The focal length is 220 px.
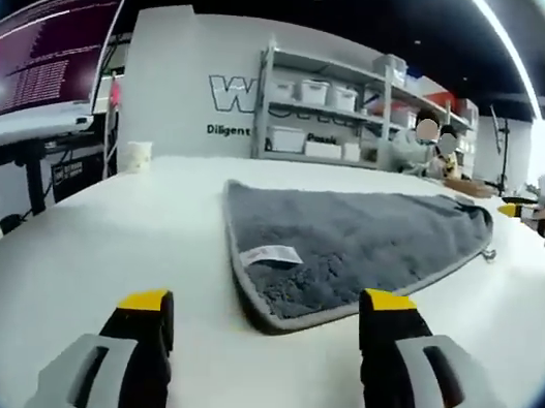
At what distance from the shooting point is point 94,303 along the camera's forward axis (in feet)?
0.33

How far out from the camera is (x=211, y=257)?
191mm

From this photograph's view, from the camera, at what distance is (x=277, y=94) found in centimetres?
211.7

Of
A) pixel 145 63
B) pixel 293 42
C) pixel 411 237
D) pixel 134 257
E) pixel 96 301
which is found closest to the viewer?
pixel 96 301

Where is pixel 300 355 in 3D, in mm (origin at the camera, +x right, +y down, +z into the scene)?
(16, 84, 99)

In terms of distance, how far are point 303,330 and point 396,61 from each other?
3308 millimetres

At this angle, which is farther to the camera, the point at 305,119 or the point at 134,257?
the point at 305,119

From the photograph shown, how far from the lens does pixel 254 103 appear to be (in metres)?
2.51

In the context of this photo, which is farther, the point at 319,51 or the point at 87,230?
the point at 319,51

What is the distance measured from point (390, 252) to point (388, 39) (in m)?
3.65

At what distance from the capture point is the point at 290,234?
0.777 ft

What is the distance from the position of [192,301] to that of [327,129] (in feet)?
9.92

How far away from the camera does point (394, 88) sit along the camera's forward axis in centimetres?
229.8

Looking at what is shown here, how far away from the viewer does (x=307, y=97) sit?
203.8cm

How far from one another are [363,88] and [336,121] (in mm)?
725

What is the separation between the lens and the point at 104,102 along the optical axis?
198.4cm

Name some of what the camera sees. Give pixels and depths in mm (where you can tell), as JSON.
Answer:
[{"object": "small white cup", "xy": [137, 157], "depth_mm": 494}, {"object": "white label", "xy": [269, 255], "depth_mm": 185}, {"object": "white table", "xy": [84, 270], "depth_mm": 128}, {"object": "monitor", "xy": [48, 48]}, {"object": "grey plush towel", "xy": [342, 244], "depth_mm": 228}]

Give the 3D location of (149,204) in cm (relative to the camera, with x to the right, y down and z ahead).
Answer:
(-19.5, 0.1, 30.9)
